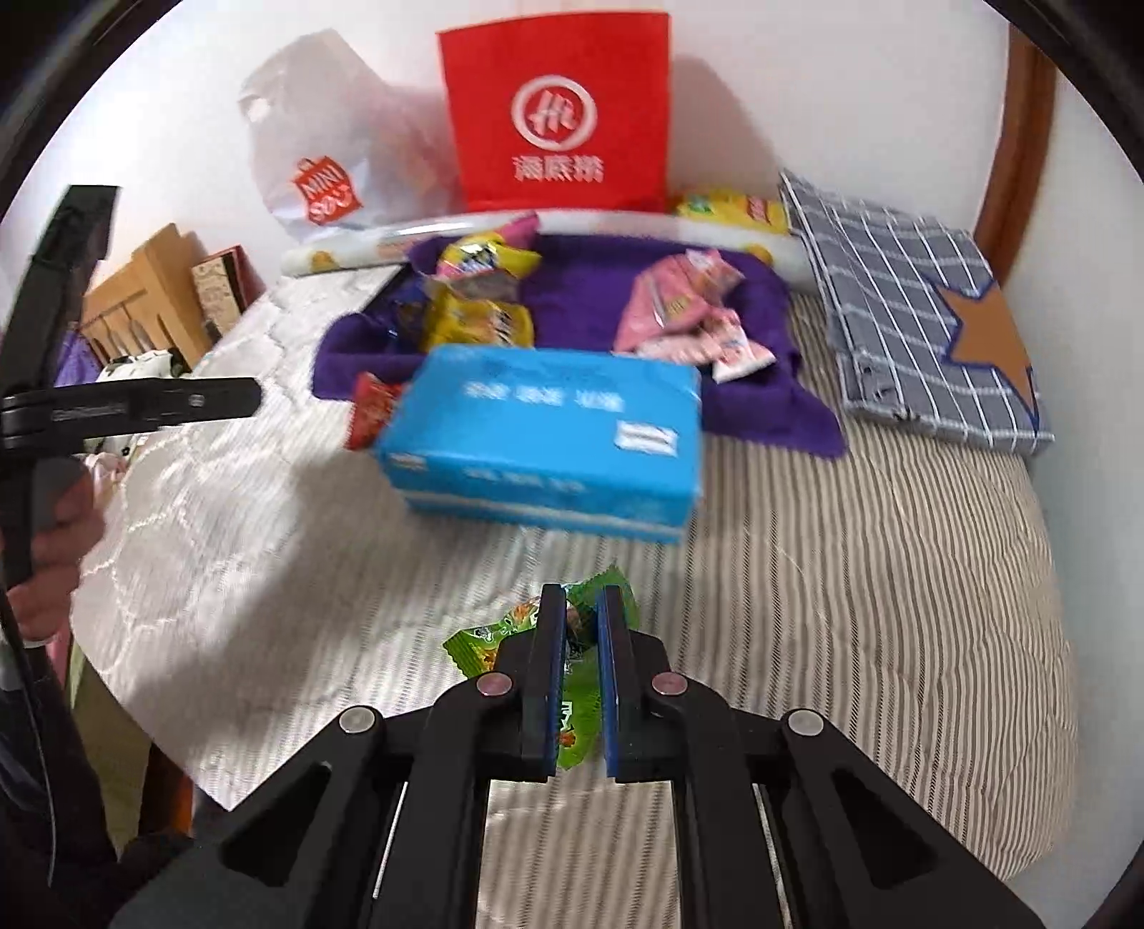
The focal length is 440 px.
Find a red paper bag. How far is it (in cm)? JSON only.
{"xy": [585, 133], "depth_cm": 33.2}
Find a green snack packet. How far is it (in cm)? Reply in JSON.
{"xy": [470, 649], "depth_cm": 16.2}
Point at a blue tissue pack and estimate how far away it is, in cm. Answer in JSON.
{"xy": [538, 436], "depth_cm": 19.7}
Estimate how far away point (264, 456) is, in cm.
27.8
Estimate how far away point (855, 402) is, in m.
0.27
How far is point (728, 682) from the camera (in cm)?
18.6
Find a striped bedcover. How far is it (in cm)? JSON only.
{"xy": [264, 588], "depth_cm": 21.6}
